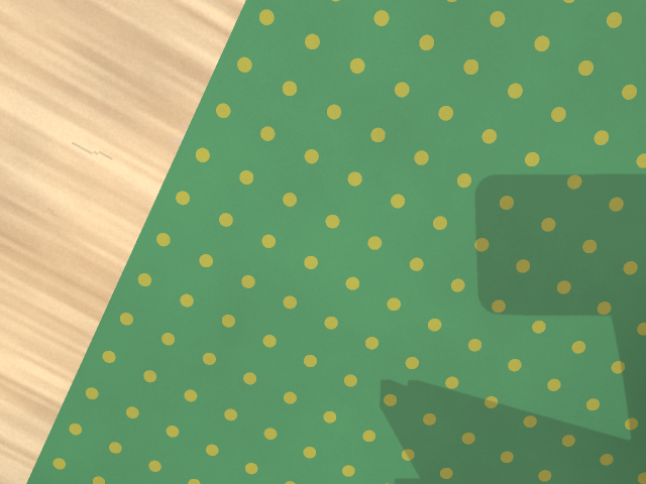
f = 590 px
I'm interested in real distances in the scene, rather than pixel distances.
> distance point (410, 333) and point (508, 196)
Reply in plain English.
I get 5.2 centimetres.
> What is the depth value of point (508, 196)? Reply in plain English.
It's roughly 17.5 centimetres from the lens.
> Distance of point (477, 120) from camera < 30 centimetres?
yes
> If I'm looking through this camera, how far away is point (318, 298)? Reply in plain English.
It's roughly 18.4 centimetres from the lens.
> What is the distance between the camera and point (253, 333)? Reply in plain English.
Roughly 18.7 centimetres from the viewpoint.
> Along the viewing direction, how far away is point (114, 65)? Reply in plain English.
It's about 17.1 centimetres away.
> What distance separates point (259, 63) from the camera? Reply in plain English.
16.9 centimetres, roughly.
